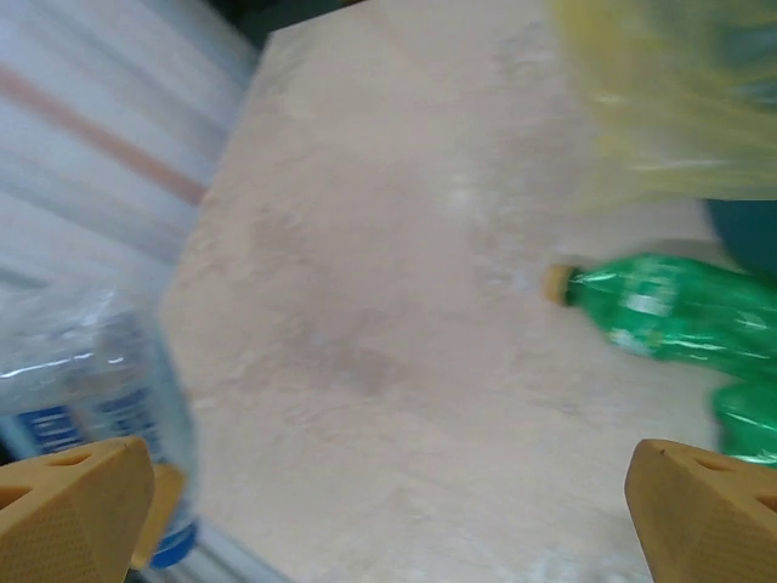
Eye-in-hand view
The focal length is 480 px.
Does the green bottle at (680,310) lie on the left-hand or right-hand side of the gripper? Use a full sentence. Aligning the TCP with the green bottle at (680,310) requires a shift to the right.
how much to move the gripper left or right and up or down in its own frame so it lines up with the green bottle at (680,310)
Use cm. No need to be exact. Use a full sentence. To center the green bottle at (680,310) on the tool axis, the gripper moves 18 cm right and 7 cm down.
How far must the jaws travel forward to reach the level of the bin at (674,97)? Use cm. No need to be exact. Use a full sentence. The approach depth from the fingertips to the bin at (674,97) is about 9 cm.
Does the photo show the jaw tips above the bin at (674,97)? No.
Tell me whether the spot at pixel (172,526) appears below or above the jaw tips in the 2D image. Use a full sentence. In the 2D image, the spot at pixel (172,526) is below the jaw tips.
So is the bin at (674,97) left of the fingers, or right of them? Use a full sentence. From the hand's current position, the bin at (674,97) is to the right.
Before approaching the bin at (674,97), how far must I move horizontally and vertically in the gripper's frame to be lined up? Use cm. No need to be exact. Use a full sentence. To center the bin at (674,97) on the tool axis, the gripper moves 9 cm right and 6 cm up.
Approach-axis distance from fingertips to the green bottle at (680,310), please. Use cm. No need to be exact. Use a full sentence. The green bottle at (680,310) lies ahead of the gripper tips, along the gripper axis, by 19 cm.
